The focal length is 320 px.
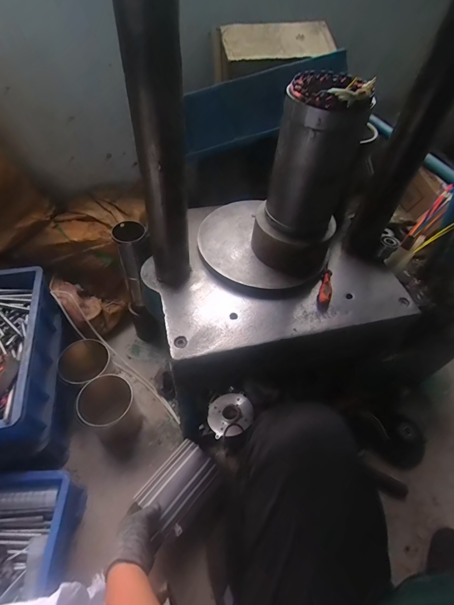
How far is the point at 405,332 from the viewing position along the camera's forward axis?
0.765 metres

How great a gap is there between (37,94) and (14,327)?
0.615 meters

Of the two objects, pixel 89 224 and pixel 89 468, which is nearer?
pixel 89 468

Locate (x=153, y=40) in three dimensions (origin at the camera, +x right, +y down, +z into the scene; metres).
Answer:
(-0.076, -0.269, 0.326)

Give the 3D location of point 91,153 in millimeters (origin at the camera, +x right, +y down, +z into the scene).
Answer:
(-415, -457, 975)

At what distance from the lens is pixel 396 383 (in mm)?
858

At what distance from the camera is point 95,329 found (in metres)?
0.978

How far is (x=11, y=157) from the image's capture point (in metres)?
0.942

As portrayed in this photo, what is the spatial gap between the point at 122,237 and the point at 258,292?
1.269 feet

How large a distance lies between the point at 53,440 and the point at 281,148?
85.5 centimetres

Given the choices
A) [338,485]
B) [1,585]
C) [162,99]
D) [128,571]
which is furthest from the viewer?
[1,585]

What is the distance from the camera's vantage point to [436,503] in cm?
80.3

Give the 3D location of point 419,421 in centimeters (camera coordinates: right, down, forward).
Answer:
(55.8, 34.6, 92.5)

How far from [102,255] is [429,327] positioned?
90.4 centimetres

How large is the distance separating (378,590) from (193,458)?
16.47 inches

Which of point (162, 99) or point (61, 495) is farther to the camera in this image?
point (61, 495)

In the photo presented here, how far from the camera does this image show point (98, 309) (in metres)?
0.970

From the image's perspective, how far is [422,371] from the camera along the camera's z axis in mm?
855

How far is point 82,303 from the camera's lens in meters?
0.925

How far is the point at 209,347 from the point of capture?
51.1 centimetres

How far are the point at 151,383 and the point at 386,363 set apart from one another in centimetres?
65.4

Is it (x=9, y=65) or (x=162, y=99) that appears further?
(x=9, y=65)

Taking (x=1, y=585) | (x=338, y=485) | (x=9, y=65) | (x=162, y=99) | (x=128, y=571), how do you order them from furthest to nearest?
(x=9, y=65), (x=1, y=585), (x=128, y=571), (x=338, y=485), (x=162, y=99)
